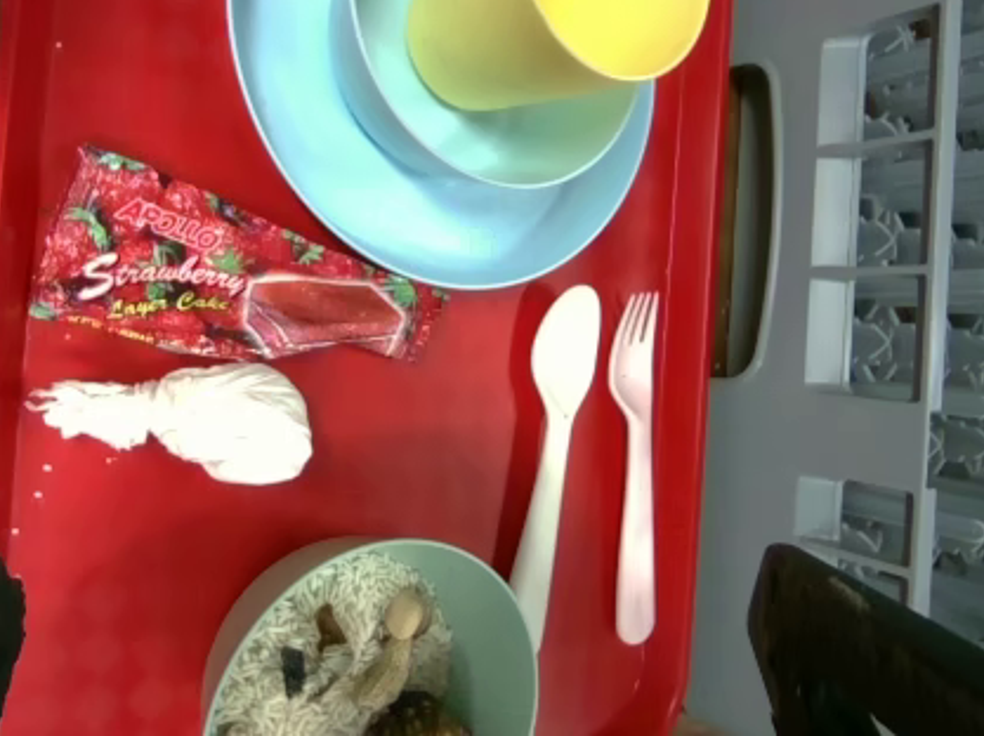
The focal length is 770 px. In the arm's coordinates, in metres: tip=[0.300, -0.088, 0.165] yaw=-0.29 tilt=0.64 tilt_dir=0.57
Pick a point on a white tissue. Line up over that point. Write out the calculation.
White tissue: pixel (225, 414)
Spot straight below the gripper: (162, 428)
Offset right in the image ≈ 0.018 m
Offset up in the image ≈ 0.004 m
Image right, in the arm's axes = (cos(yaw), sin(yaw)) = (cos(-0.29), sin(-0.29)) = (0.958, -0.286)
Image up, in the arm's axes = (-sin(yaw), cos(yaw)) = (0.286, 0.958)
Move = offset right × image right + offset up × image up = 0.018 × (0.958, -0.286) + 0.004 × (0.286, 0.958) = (0.018, -0.001) m
Target = tip + move = (0.300, -0.088) + (0.018, -0.001) = (0.318, -0.089) m
Distance to move = √(0.018² + (-0.001)²) = 0.018 m
Lined up before moving (within 0.02 m)? 0.018 < 0.02, so yes
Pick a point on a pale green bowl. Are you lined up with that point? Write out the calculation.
Pale green bowl: pixel (492, 685)
Spot straight below the gripper: (162, 428)
Offset right in the image ≈ 0.117 m
Offset up in the image ≈ -0.100 m
Image right, in the arm's axes = (cos(yaw), sin(yaw)) = (cos(-0.29), sin(-0.29)) = (0.958, -0.286)
Image up, in the arm's axes = (-sin(yaw), cos(yaw)) = (0.286, 0.958)
Move = offset right × image right + offset up × image up = 0.117 × (0.958, -0.286) + (-0.100) × (0.286, 0.958) = (0.083, -0.129) m
Target = tip + move = (0.300, -0.088) + (0.083, -0.129) = (0.383, -0.217) m
Distance to move = √(0.083² + (-0.129)²) = 0.153 m
Lined up (within 0.02 m)? 0.153 ≥ 0.02, so no
